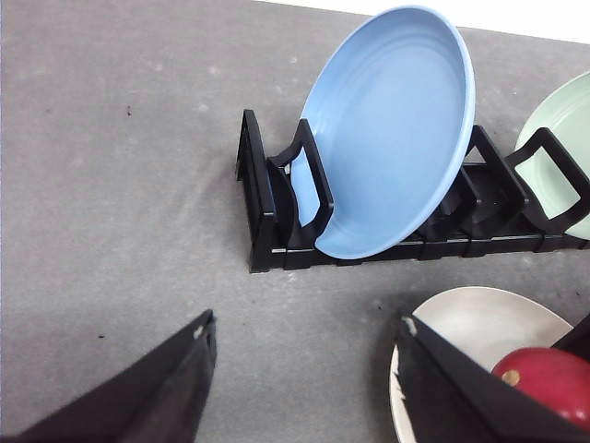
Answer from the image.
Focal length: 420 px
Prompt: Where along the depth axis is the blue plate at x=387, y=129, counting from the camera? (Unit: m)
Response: 0.345 metres

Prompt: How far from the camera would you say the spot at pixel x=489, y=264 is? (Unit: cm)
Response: 42.0 centimetres

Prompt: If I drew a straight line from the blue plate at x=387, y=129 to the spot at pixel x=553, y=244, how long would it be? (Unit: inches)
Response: 9.2 inches

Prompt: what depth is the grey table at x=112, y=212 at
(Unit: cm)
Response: 35.9 centimetres

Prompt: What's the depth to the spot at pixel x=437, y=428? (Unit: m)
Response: 0.094 metres

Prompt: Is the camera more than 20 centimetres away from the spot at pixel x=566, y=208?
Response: Yep

